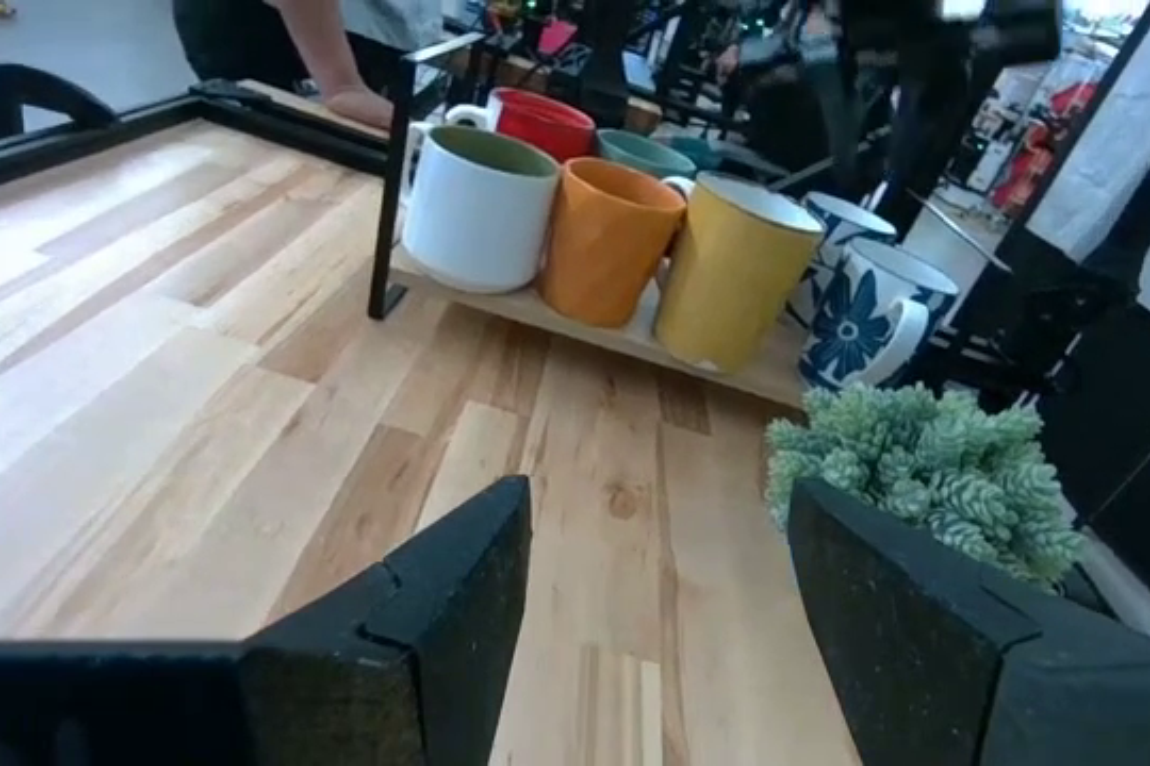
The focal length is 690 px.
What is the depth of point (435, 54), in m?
0.451
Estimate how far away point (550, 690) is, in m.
0.302
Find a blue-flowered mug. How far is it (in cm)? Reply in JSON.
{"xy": [884, 296], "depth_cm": 47.3}
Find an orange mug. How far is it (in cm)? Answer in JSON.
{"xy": [618, 211], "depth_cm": 44.8}
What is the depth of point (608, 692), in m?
0.311
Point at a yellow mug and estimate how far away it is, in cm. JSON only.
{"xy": [752, 235], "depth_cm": 45.2}
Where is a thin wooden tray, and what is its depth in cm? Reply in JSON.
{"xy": [765, 379], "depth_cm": 52.4}
